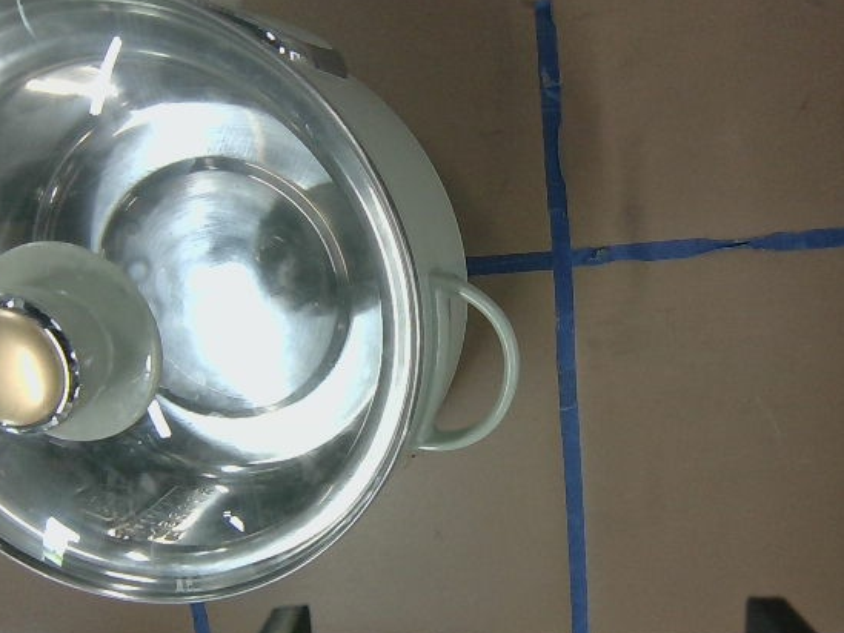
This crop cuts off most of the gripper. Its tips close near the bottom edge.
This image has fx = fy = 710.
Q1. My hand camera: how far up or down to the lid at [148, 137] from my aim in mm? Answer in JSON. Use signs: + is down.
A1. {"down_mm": -143}

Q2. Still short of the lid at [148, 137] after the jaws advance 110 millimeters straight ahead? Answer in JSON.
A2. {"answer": true}

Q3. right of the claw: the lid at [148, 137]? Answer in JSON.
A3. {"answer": false}

